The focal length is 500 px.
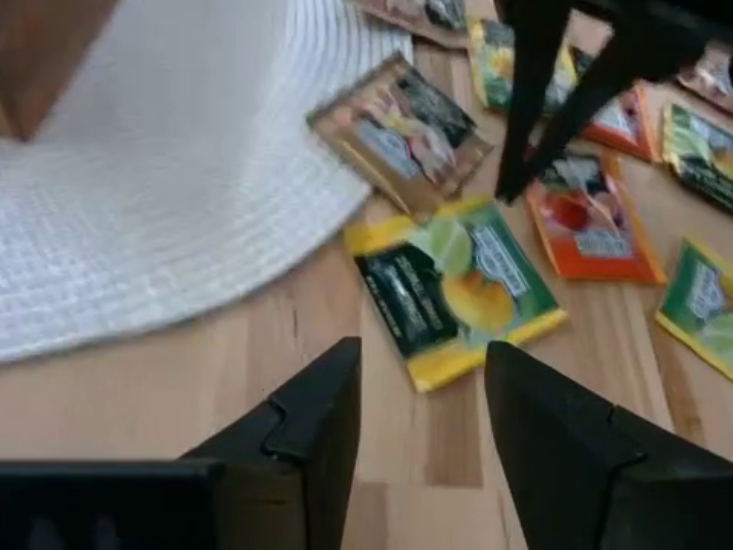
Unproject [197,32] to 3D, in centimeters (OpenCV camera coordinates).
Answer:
(-7.3, -10.6, 21.9)

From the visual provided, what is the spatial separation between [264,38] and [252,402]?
0.166 metres

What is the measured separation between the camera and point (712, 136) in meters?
0.299

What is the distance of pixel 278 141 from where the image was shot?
20.2cm

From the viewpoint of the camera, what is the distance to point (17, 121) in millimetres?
166

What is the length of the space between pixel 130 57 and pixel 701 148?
310mm

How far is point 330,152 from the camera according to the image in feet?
0.676

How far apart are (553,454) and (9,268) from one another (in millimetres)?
159

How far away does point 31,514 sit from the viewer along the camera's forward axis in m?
0.036

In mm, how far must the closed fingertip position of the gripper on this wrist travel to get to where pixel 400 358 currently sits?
66

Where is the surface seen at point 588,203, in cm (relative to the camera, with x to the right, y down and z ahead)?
(10.8, -3.5, 23.6)

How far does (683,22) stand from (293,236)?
0.478ft

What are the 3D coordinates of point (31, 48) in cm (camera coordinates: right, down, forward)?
(-10.6, -7.2, 16.1)

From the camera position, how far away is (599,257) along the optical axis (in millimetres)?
220

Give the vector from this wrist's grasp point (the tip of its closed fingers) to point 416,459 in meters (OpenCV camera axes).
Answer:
(0.001, 0.040, 0.050)

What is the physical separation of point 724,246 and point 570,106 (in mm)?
154

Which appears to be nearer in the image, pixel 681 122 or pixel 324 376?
pixel 324 376

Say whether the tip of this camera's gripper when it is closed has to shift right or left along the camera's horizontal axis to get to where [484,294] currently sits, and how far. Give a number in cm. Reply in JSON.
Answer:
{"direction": "right", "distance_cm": 3.2}

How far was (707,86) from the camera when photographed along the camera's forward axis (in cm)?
33.2

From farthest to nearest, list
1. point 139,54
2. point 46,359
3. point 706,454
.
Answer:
point 139,54 > point 46,359 > point 706,454

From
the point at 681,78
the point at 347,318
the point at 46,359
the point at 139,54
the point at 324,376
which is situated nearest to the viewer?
the point at 324,376

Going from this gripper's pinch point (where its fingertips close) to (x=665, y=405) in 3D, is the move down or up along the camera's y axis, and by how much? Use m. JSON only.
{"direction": "down", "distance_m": 0.034}

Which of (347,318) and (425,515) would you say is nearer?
(425,515)

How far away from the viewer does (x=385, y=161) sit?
0.676 ft

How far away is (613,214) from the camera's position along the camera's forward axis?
9.36 inches

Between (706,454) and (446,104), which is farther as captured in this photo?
(446,104)

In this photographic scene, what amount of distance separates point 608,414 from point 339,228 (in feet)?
0.444
